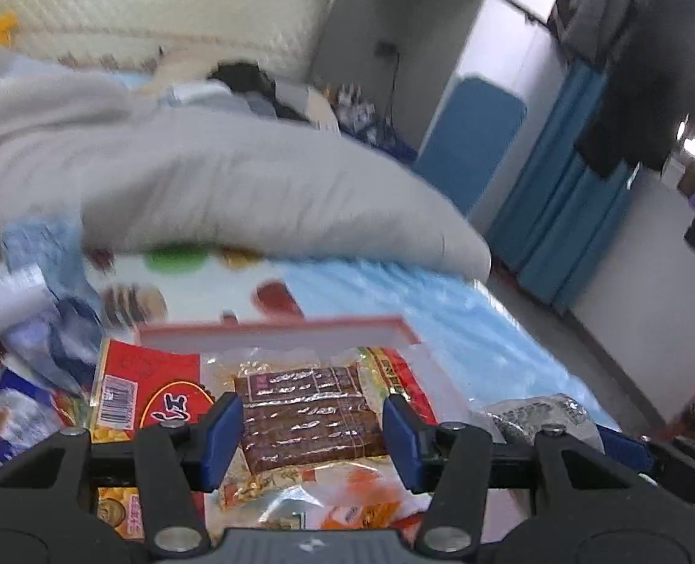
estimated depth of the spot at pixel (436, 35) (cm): 172.7
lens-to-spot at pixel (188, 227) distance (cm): 66.0
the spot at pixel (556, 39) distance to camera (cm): 175.9
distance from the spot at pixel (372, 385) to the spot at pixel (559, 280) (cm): 226.1
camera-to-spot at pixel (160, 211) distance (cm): 63.7
